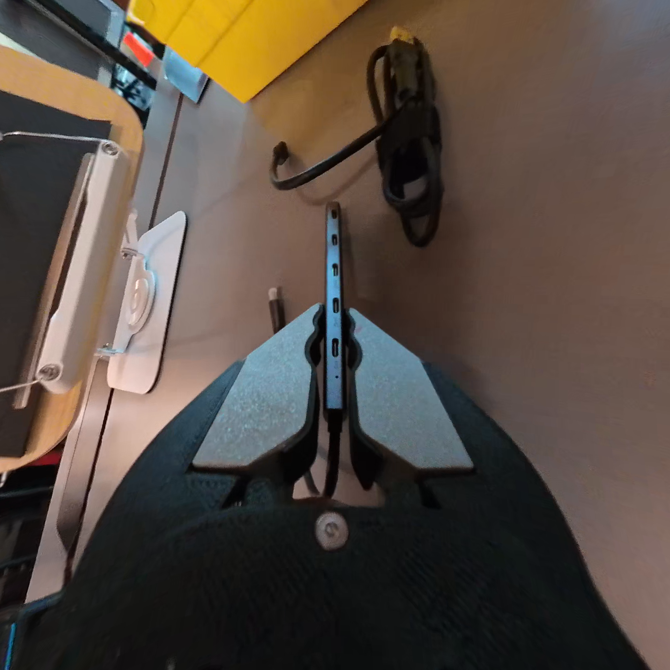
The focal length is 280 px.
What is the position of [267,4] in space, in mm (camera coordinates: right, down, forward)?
(-51, -248, 211)

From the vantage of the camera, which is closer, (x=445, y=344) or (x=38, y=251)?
(x=445, y=344)

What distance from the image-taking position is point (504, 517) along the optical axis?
5.5 cm

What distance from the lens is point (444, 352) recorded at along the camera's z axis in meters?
0.130

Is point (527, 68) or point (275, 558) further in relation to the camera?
point (527, 68)

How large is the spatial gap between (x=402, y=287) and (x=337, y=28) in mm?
239

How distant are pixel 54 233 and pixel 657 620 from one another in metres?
0.390

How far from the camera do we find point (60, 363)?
20.7 cm

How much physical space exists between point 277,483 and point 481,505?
0.047 m

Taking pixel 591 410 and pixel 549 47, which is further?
pixel 549 47

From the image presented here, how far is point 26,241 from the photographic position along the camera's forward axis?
0.222 meters

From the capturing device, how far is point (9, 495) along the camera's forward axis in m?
1.478

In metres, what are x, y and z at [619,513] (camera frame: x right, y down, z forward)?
(0.089, 0.056, 0.088)

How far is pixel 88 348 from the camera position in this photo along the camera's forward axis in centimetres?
22.9

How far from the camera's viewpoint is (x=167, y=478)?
6.2 centimetres

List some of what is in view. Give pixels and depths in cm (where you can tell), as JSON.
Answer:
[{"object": "plug", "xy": [281, 148], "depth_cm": 22.7}, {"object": "hub", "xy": [334, 290], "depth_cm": 13.1}, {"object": "bundled black cable", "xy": [409, 152]}]

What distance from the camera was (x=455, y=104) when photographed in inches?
5.91

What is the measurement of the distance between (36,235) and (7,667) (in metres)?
0.398
